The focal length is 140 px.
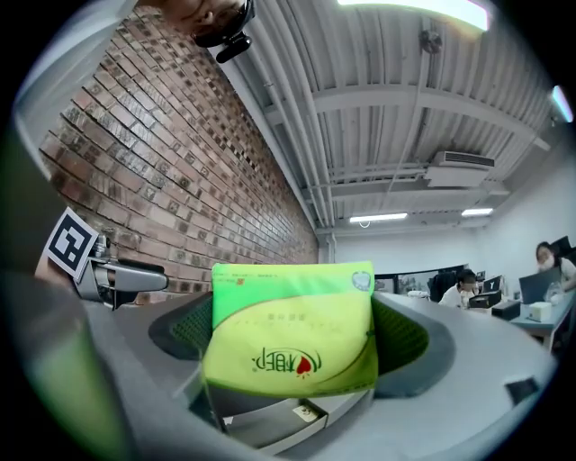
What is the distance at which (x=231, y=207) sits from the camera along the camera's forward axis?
0.799 meters

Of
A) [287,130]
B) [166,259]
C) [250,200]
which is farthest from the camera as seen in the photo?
[287,130]

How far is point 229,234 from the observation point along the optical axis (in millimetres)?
774

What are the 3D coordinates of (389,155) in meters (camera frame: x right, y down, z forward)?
(1.583, -1.148, 1.698)

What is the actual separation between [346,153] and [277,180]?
127.5cm

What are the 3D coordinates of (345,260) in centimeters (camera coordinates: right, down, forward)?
(157.1, 90.5, 356.3)

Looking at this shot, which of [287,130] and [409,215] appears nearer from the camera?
[287,130]

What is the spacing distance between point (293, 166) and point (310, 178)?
1.642 ft

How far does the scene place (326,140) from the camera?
1.704 metres

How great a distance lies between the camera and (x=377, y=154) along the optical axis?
1741 millimetres

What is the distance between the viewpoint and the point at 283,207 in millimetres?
1617

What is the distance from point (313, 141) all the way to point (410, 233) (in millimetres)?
3526

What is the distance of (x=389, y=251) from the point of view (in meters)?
3.134

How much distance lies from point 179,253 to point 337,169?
2.414m

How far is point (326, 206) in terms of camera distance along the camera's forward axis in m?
2.741

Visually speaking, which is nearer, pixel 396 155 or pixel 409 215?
pixel 396 155

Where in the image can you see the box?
(271, 424)

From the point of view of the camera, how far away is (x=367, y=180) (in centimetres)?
214.6
